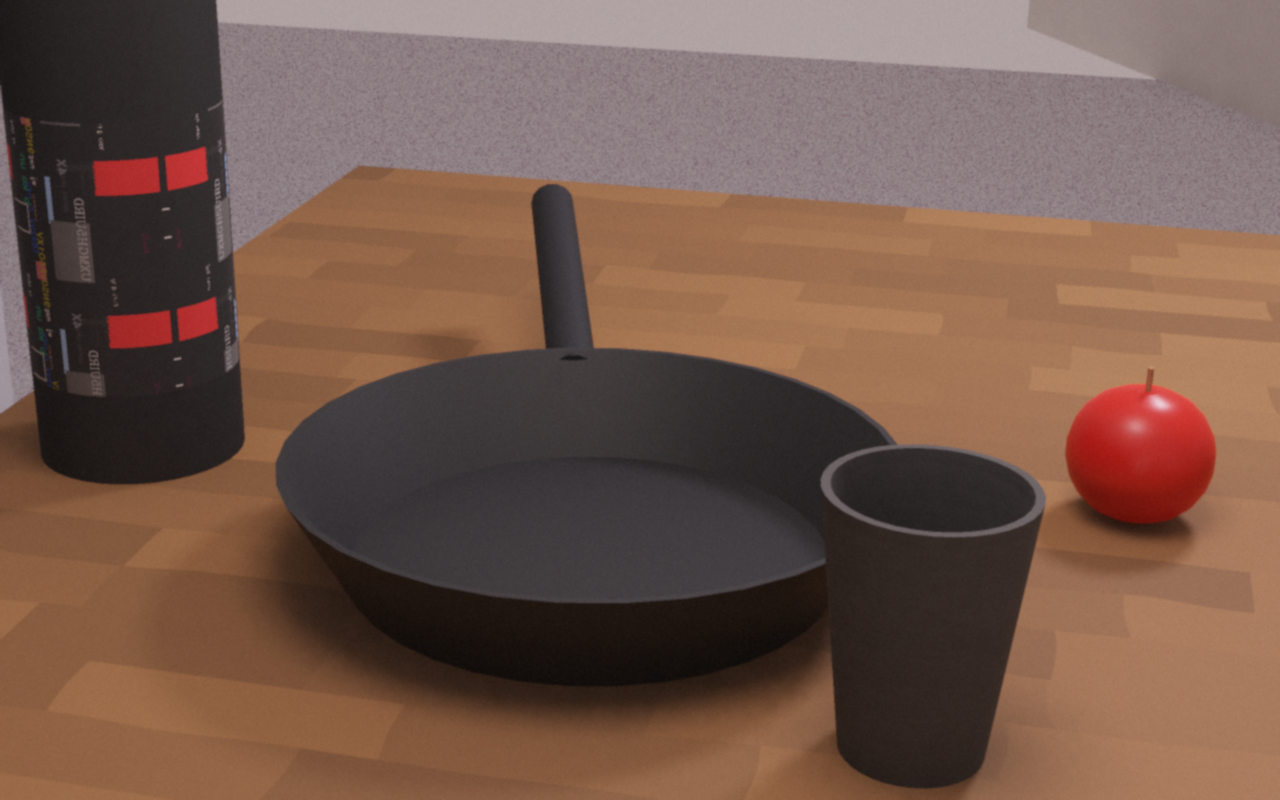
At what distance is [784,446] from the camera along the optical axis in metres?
0.78

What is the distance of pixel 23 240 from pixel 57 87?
7.3 centimetres

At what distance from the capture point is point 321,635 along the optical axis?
26.16 inches

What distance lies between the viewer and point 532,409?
2.651 ft

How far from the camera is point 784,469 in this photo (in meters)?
0.77

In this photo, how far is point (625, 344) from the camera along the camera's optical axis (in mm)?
954

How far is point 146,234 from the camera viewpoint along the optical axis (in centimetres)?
74.5

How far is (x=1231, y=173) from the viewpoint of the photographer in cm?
395.2

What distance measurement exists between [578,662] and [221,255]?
0.27 m

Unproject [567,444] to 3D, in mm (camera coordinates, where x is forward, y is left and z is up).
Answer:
(808, 32, -19)

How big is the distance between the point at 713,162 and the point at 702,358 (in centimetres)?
318.7

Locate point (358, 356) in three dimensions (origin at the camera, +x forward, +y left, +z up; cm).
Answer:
(93.1, 14.2, 2.2)

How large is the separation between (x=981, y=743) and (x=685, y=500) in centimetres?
21.5

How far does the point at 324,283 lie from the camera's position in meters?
1.04

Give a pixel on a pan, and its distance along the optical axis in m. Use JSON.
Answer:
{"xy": [576, 499], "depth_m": 0.767}

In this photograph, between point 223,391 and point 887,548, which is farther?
point 223,391

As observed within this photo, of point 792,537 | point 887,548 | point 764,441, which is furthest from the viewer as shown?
point 764,441

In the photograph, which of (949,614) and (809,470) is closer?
(949,614)
